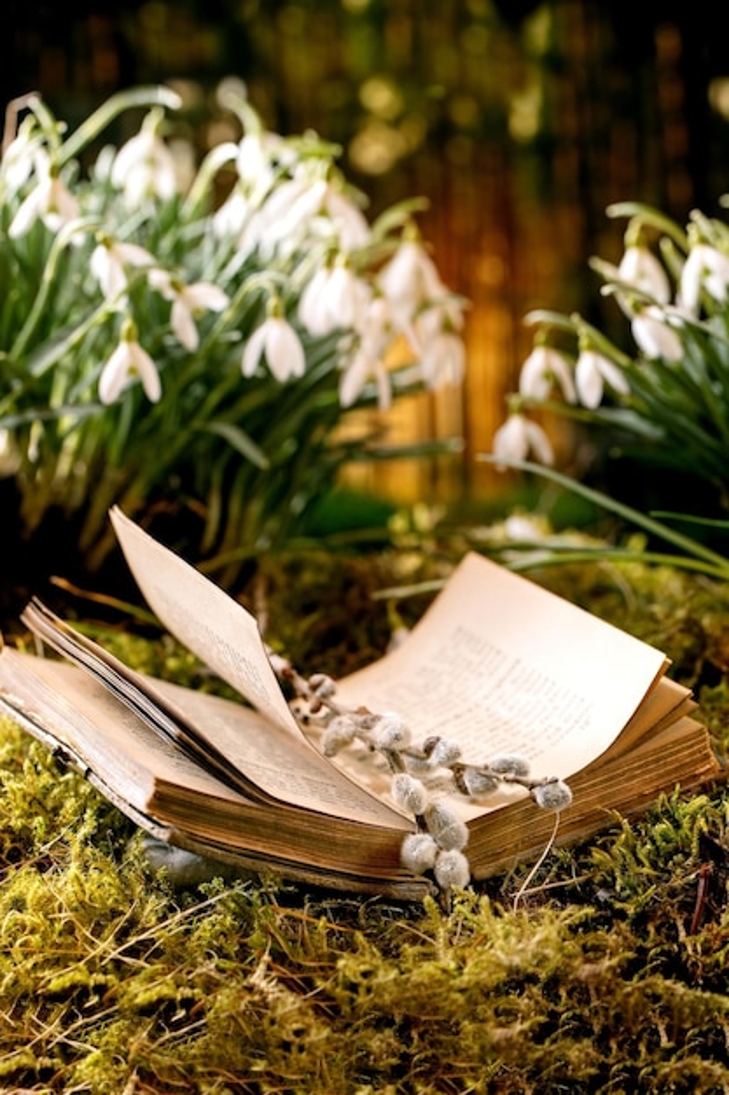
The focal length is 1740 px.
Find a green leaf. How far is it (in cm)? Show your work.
Location: (236, 441)
Edge pixels: (208, 422), (270, 464)
Apparent size = sqrt((270 - 208)**2 + (464 - 422)**2) = 75 px
Physical size ~ 2.6 cm
Distance = focal length * physical size / apparent size = 1740 * 2.6 / 75 = 60.3 cm
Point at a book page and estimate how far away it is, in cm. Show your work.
Location: (511, 672)
Edge pixels: (343, 679), (654, 683)
Apparent size = sqrt((654 - 343)**2 + (683 - 679)**2) = 311 px
Physical size ~ 9.6 cm
Distance = focal length * physical size / apparent size = 1740 * 9.6 / 311 = 53.7 cm
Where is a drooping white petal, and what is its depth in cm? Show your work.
Location: (411, 280)
Edge pixels: (409, 320), (411, 240)
Apparent size = sqrt((411 - 409)**2 + (320 - 240)**2) = 80 px
Physical size ~ 3.0 cm
Distance = focal length * physical size / apparent size = 1740 * 3.0 / 80 = 65.2 cm
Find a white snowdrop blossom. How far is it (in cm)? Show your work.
Location: (369, 357)
Edge pixels: (352, 404), (383, 298)
Apparent size = sqrt((383 - 352)**2 + (404 - 298)**2) = 110 px
Physical size ~ 4.0 cm
Distance = focal length * physical size / apparent size = 1740 * 4.0 / 110 = 63.3 cm
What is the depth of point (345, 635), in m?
0.64
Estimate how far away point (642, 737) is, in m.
0.50
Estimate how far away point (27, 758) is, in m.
0.52
